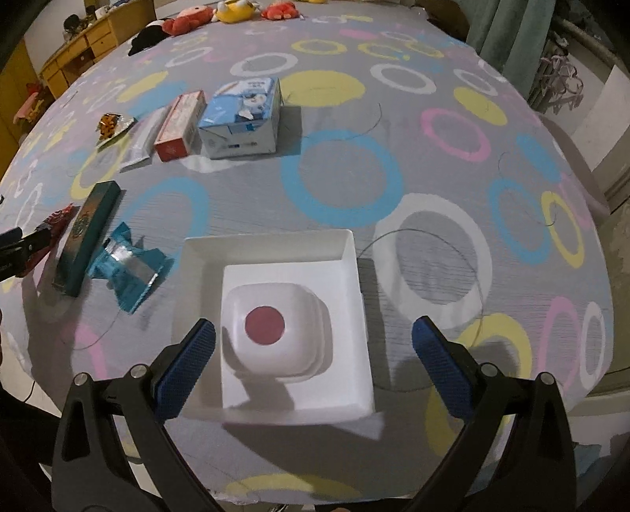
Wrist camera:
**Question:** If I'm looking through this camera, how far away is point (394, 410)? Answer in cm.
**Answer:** Depth: 11.8 cm.

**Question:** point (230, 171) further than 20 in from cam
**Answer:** No.

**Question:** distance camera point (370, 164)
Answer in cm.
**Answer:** Estimated at 19.6 cm.

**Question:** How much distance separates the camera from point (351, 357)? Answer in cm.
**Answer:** Roughly 13.2 cm from the viewpoint.

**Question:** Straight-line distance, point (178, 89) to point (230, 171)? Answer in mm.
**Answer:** Estimated: 235 mm.

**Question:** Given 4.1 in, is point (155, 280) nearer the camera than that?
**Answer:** No.

